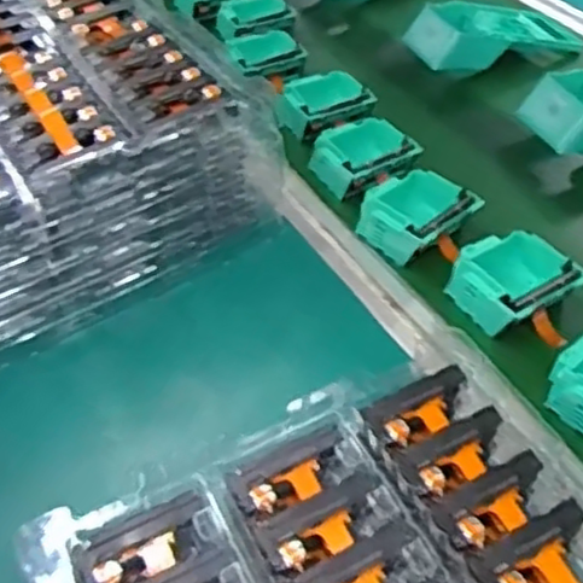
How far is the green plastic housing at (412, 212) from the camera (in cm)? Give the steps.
Edge pixels: (365, 242), (454, 183)
True size ≈ 8.7 cm
Size in the image = √((454 − 365)² + (242 − 183)²) = 107 px
Focal length ≈ 820 px
Distance from the camera = focal length × true size ÷ size in the image = 820 × 8.7 ÷ 107 = 66.7 cm
